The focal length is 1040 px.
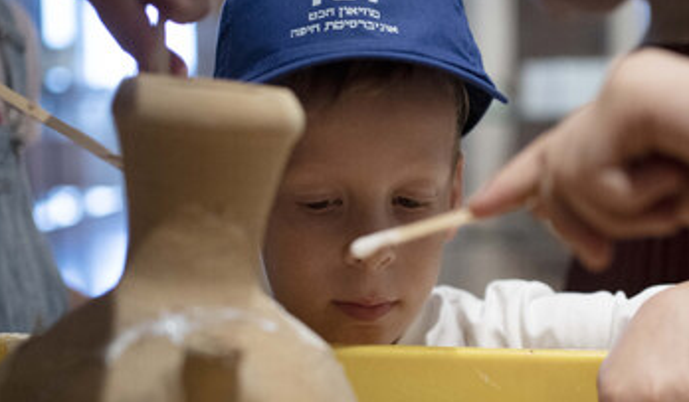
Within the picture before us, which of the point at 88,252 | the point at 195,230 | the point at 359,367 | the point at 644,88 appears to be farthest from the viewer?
the point at 88,252

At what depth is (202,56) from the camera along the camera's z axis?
1.26 meters

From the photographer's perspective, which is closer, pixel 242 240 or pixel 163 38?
pixel 242 240

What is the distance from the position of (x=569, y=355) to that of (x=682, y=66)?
1.27 feet

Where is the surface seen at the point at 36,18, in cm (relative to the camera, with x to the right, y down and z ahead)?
(-36, -21, 125)

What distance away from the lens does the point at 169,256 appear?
59 centimetres

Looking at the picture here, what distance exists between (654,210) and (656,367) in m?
0.26

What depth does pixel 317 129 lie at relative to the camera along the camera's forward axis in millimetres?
928

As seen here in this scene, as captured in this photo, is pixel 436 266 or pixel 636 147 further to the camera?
pixel 436 266

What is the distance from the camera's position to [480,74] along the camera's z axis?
0.97 meters

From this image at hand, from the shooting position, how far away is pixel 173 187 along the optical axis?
1.91 feet

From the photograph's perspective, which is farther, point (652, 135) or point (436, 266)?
point (436, 266)

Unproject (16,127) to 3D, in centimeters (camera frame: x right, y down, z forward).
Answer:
(-38, -8, 122)

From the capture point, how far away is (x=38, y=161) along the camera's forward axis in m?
1.48

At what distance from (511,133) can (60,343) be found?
191 centimetres

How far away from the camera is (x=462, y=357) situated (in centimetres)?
82

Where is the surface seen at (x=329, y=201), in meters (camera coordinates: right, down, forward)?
(-0.01, 0.00, 0.92)

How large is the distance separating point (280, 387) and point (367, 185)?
1.22 ft

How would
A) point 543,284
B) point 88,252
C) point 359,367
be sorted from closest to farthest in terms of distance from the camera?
point 359,367 → point 543,284 → point 88,252

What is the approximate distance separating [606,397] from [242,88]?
36 cm

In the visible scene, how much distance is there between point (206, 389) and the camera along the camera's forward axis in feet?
1.73

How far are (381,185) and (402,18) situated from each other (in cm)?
15

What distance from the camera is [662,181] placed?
49cm
